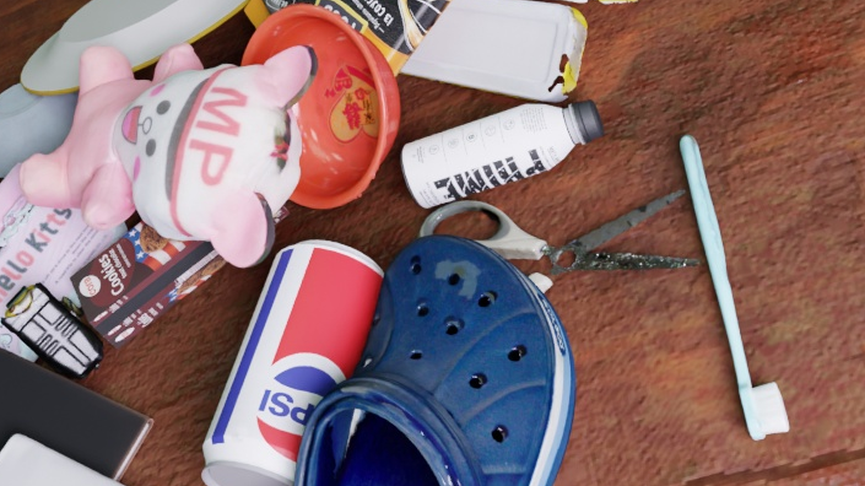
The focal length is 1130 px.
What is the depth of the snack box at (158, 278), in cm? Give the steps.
Edges: (96, 332), (209, 244)
Physical size ≈ 9.4 cm
Apparent size = √((209 - 96)² + (332 - 244)²) = 143 px
Distance from the camera = focal length · physical size / apparent size = 1130 · 9.4 / 143 = 74.3 cm
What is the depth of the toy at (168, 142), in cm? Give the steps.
Edges: (18, 172), (300, 170)
Physical size ≈ 17.9 cm
Apparent size = √((300 - 18)² + (172 - 170)²) = 282 px
Distance from the camera = focal length · physical size / apparent size = 1130 · 17.9 / 282 = 71.7 cm
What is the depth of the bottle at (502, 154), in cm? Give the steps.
Edges: (404, 181), (599, 116)
Physical size ≈ 12.0 cm
Apparent size = √((599 - 404)² + (181 - 116)²) = 206 px
Distance from the camera = focal length · physical size / apparent size = 1130 · 12.0 / 206 = 65.8 cm
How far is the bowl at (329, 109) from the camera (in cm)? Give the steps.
Edges: (288, 6), (359, 198)
Physical size ≈ 13.1 cm
Apparent size = √((359 - 288)² + (198 - 6)²) = 205 px
Distance from the camera = focal length · physical size / apparent size = 1130 · 13.1 / 205 = 72.2 cm
